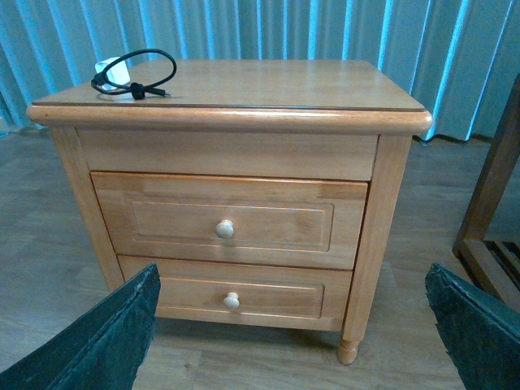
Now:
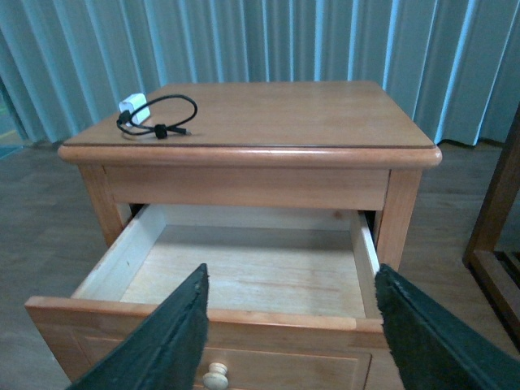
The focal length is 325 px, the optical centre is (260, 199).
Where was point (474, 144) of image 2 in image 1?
[466, 139]
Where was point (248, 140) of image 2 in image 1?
[230, 102]
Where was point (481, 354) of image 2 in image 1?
on the gripper
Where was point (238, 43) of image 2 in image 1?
[231, 31]
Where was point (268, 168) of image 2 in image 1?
[250, 132]
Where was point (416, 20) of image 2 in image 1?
[411, 12]
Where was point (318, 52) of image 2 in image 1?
[313, 42]
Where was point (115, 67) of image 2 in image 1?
[105, 52]
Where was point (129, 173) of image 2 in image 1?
[104, 137]
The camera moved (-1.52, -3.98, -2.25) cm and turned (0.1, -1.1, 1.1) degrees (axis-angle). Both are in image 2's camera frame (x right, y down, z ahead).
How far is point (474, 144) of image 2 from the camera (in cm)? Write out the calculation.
Match in image 1: (466, 139)
Lens distortion: small
Without the rotation = (466, 139) rotated by (-0.1, 1.1, -1.1) degrees = (474, 135)
Shift in y = 135 − 144 = -9 px, too small to triangulate
Estimated depth ≈ 150.9 cm
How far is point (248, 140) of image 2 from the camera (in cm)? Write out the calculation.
Match in image 1: (230, 102)
Lens distortion: small
Without the rotation = (230, 102) rotated by (-0.1, 1.1, -1.1) degrees = (234, 103)
Shift in y = 103 − 140 = -37 px
Pixels from centre = 103 − 199 = -96 px
Depth = (focal length × move down − pixels from centre × move ahead) ÷ shift = (325 × (-3.98) − (-96) × (-2.25)) ÷ (-37) = (-1293.5 − 216) ÷ (-37) = -1509.5 ÷ (-37) = 40.8 cm
